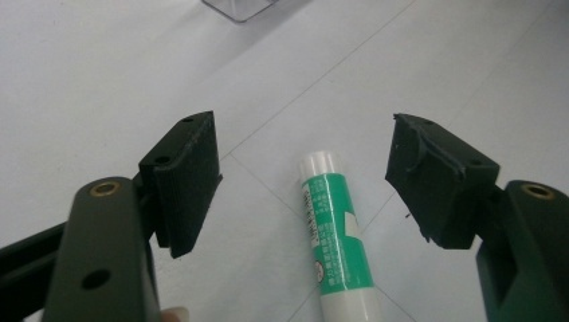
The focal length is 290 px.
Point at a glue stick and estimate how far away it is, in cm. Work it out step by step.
Location: (333, 238)
Edges: (311, 242), (359, 234)
Size in pixels = sqrt((359 - 311)^2 + (242 - 234)^2) = 49 px
True size ≈ 2.3 cm
Depth = focal length * true size / size in pixels = 290 * 2.3 / 49 = 13.6 cm
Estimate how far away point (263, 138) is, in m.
0.193
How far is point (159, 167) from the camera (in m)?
0.074
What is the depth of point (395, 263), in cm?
15.4
